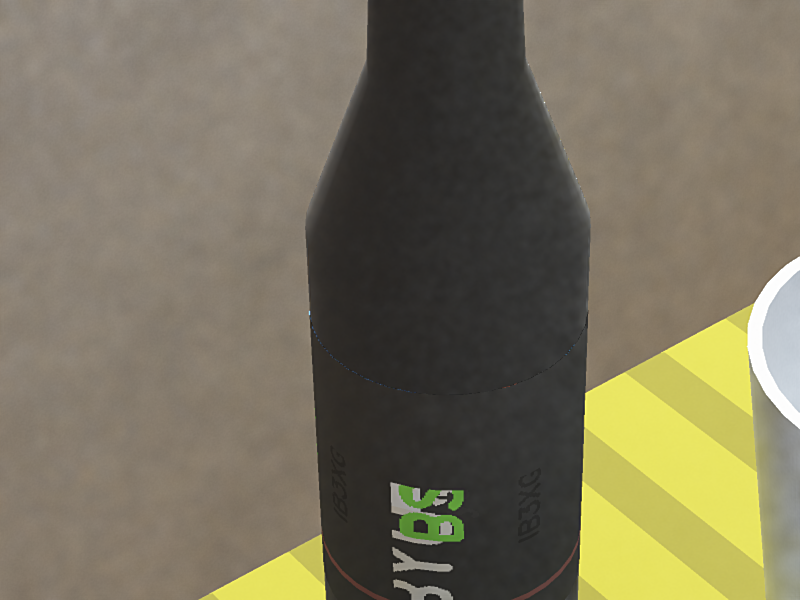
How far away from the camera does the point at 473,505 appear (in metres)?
0.525

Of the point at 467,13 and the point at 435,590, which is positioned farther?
the point at 435,590

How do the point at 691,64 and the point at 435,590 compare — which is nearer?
the point at 435,590

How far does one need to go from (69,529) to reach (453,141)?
0.518 meters

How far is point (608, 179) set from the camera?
3.498 feet

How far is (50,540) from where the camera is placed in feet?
3.151

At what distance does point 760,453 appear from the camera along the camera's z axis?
0.533m

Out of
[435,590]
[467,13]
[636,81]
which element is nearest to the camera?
[467,13]

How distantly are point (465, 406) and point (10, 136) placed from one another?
1.243 ft

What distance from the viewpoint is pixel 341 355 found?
1.682 ft

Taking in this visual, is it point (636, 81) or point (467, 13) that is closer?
point (467, 13)

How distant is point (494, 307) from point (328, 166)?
0.150 feet

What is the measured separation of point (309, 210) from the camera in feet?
1.686

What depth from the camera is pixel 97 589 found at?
39.04 inches

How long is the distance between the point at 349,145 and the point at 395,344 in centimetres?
4.2

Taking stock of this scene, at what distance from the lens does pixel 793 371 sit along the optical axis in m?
0.558

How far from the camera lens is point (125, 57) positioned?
862mm

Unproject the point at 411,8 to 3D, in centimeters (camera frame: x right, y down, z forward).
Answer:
(0.2, -5.6, 46.7)

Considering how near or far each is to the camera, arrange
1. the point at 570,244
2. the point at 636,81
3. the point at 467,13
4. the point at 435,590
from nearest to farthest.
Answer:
the point at 467,13 → the point at 570,244 → the point at 435,590 → the point at 636,81

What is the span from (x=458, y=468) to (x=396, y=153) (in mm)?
74

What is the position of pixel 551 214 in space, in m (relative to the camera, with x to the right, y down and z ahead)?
(0.031, -0.017, 0.495)

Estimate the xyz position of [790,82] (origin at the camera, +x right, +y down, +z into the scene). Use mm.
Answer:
(177, -99, 1114)

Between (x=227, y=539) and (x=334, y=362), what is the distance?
0.521 m
